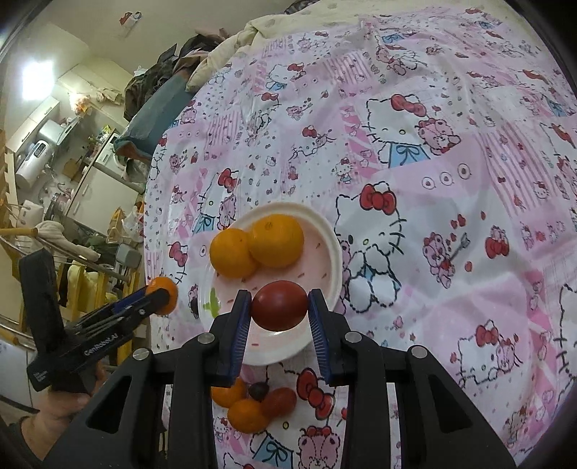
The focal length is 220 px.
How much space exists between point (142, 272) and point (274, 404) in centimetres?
181.2

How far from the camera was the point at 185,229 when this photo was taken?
1.255 ft

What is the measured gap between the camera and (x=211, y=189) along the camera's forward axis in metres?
0.394

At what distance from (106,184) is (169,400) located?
2.708 meters

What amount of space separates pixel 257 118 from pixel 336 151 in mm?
213

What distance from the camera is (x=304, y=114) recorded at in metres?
0.346

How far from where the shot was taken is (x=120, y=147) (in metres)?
0.422

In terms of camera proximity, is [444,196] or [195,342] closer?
[195,342]

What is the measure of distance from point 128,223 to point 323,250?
2068mm

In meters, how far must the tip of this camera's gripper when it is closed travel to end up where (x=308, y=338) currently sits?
0.083

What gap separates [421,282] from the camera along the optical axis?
0.564 feet

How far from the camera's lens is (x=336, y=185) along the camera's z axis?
26.0cm

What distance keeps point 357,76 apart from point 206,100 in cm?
41.6

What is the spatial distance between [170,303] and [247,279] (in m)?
0.108

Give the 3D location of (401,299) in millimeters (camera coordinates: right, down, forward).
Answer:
(109, 53, 174)

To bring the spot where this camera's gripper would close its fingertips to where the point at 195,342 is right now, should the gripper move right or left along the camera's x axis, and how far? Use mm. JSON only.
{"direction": "left", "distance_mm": 32}

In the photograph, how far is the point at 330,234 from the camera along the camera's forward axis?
0.225 m

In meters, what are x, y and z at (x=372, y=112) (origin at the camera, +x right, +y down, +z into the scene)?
(0.132, -0.182, 0.259)

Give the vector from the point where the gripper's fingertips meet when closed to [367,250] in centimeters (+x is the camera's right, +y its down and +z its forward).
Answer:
(8.3, -2.6, 7.3)

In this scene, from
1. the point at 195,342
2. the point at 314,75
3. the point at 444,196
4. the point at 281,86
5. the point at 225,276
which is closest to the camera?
the point at 195,342

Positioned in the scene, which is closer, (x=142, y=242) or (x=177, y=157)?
(x=177, y=157)

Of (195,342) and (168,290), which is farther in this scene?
(168,290)

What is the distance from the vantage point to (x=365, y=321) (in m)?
0.184

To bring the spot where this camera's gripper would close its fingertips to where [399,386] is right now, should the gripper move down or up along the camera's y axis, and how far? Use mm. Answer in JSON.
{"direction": "down", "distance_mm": 17}

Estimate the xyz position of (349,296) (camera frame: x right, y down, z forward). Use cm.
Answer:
(6.6, 5.3, 19.9)

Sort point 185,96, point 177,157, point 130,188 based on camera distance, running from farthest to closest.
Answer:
point 130,188 → point 185,96 → point 177,157

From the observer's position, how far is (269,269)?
0.277 m
